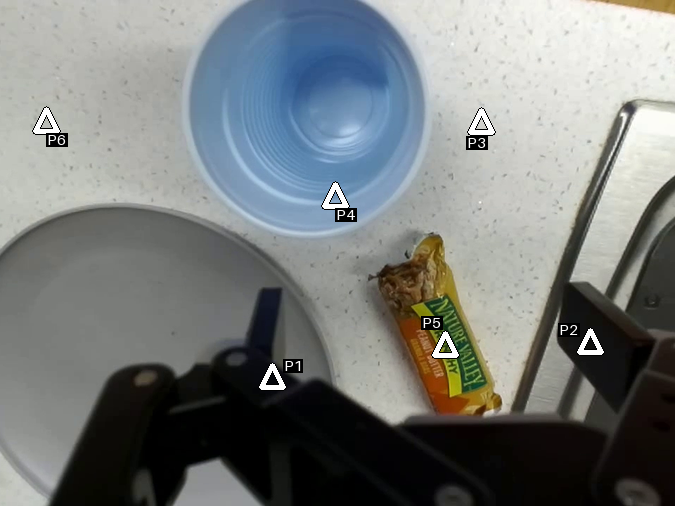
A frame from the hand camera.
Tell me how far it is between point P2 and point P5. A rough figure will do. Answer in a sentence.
I'd say 17 cm.
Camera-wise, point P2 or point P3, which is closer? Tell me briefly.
Closer: point P2
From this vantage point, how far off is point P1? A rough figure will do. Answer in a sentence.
It's about 10 cm away.
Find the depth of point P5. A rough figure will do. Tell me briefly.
Estimated at 31 cm.
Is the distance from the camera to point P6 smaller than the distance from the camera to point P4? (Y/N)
N
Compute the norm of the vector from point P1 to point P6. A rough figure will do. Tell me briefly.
Best guess: 29 cm.
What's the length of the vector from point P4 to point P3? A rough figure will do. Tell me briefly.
Around 11 cm, point to point.
